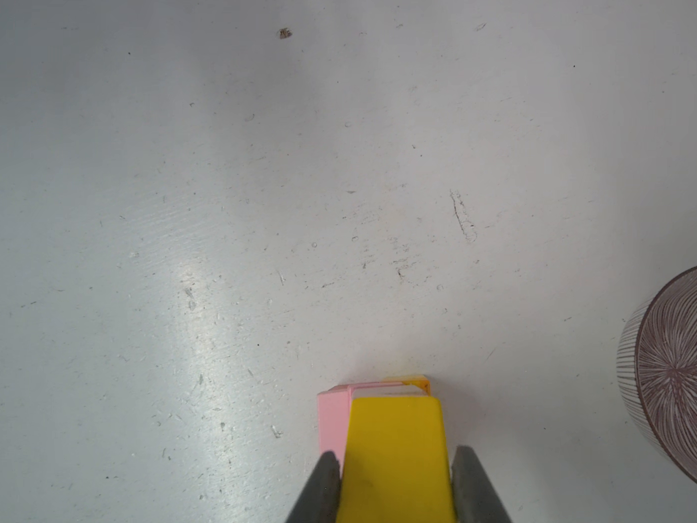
Given pixel <399, 190> and pixel <519, 449>, the farther one from the lens is pixel <399, 190>.
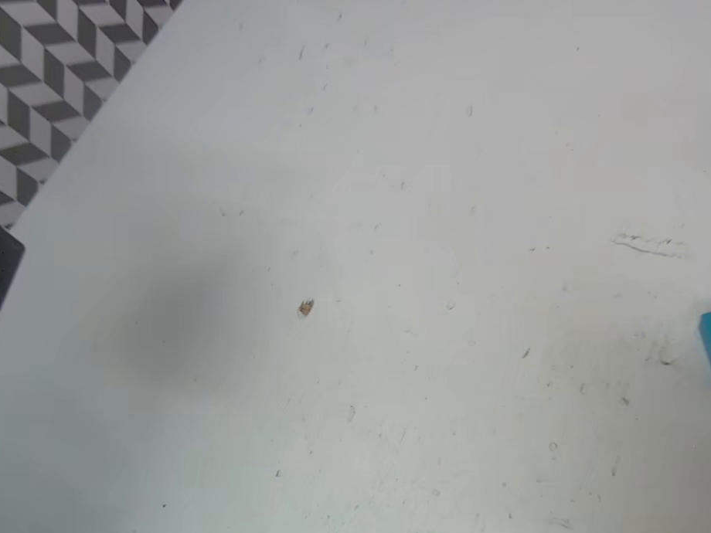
Given pixel <418, 247> and pixel <559, 465>, the farther one from the lens is pixel <418, 247>.
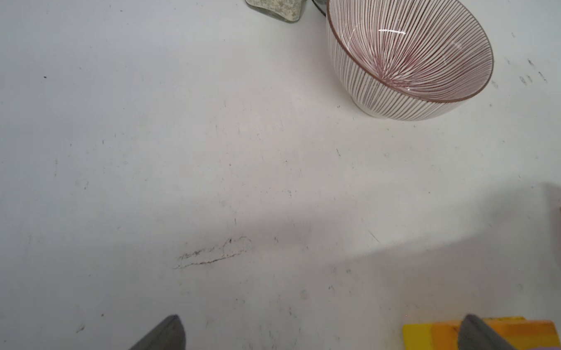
Given pixel <315, 209> and pixel <242, 1>, the farther one from the lens is pixel <242, 1>.
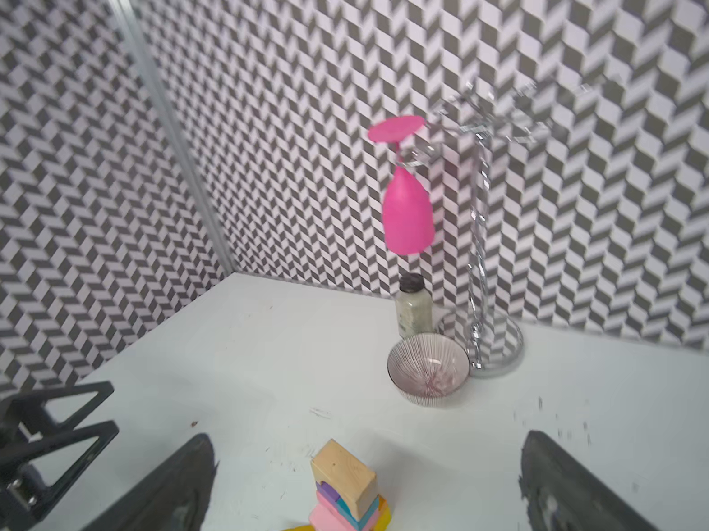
Given pixel <425, 43> and pixel <289, 293>, the farther one from the lens is pixel <289, 293>.
